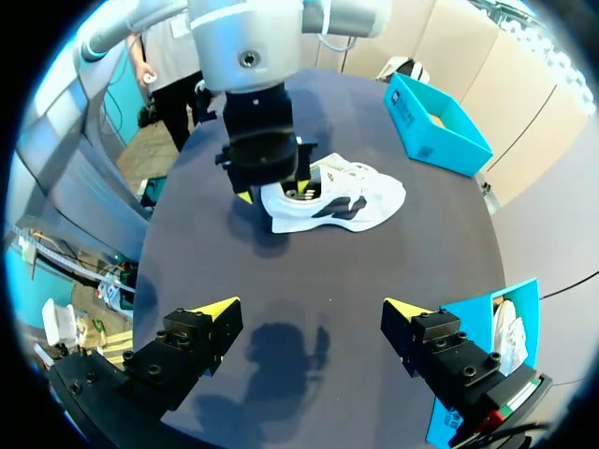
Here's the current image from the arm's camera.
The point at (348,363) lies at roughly 11 inches from the camera.
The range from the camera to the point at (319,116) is 21 inches.
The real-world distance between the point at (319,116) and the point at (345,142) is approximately 5 inches.
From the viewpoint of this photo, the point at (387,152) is 19 inches away.
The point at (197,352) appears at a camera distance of 2 inches.
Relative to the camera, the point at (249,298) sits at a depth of 12 inches.
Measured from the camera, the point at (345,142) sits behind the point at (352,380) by 9 inches.
